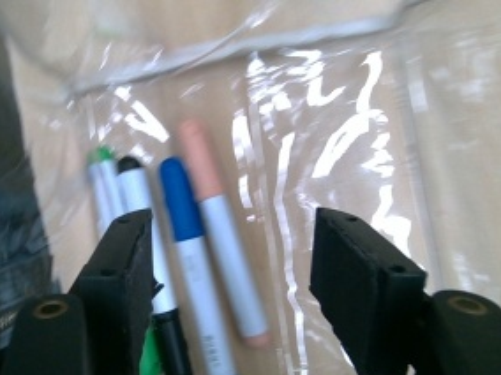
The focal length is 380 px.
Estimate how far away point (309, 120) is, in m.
0.229
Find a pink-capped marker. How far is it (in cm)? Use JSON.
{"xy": [200, 157], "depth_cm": 22.3}
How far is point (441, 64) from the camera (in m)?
0.231
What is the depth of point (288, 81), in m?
0.230
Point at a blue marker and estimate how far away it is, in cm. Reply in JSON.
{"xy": [177, 185], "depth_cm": 21.4}
